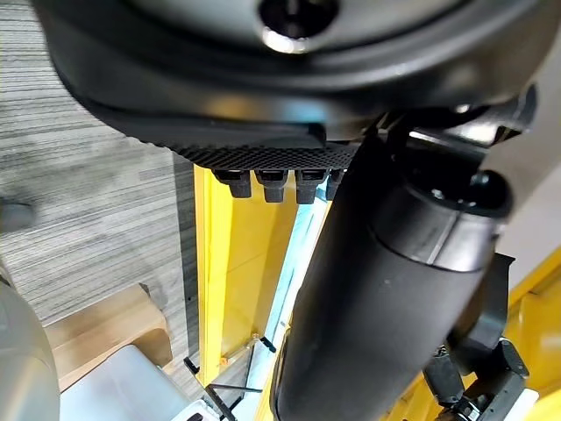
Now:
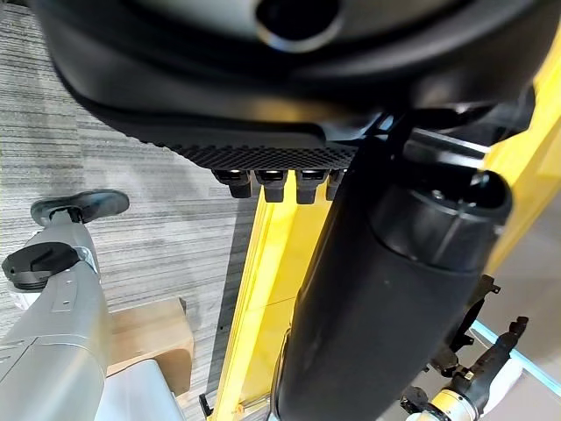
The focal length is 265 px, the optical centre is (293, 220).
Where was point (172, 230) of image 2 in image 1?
[111, 222]
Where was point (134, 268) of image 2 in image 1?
[83, 268]
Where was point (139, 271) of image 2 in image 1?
[89, 269]
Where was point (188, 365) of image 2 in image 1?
[166, 339]
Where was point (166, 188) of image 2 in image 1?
[92, 183]
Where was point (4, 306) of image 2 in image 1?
out of view
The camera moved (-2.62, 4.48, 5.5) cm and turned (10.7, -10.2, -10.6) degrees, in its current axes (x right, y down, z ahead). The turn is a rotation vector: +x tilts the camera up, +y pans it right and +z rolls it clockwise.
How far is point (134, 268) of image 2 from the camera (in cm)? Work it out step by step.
Same point in image 1: (83, 268)
Lens distortion: small
Corrected for the turn = (83, 268) rotated by (-10.7, 10.2, 10.6) degrees = (136, 279)
Parallax in y = 279 - 268 = 11 px
Pixels from centre = 279 - 220 = 59 px
Depth = (focal length · move down - pixels from centre · move ahead) / parallax = (265 · 4.48 - 59 · 5.5) / 11 = (1187.2 - 324.5) / 11 = 862.7 / 11 = 78.4 cm
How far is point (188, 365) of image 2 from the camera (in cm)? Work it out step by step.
Same point in image 1: (166, 339)
Lens distortion: small
Corrected for the turn = (166, 339) rotated by (-10.7, 10.2, 10.6) degrees = (187, 369)
Parallax in y = 369 - 365 = 4 px, too small to triangulate
Depth ≈ 82.7 cm
